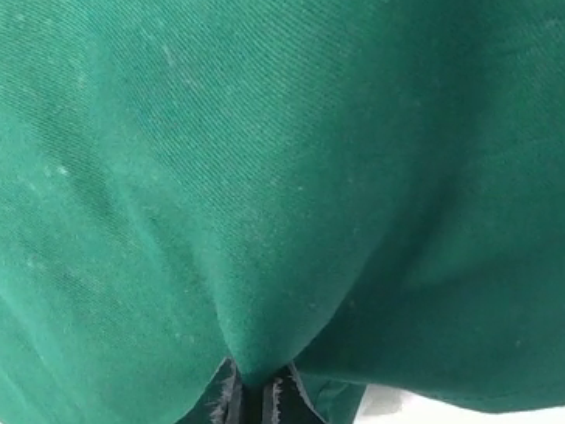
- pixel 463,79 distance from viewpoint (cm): 11.2
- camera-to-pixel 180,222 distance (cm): 12.9
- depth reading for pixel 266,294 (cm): 12.3
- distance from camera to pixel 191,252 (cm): 13.3
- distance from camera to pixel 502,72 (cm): 11.1
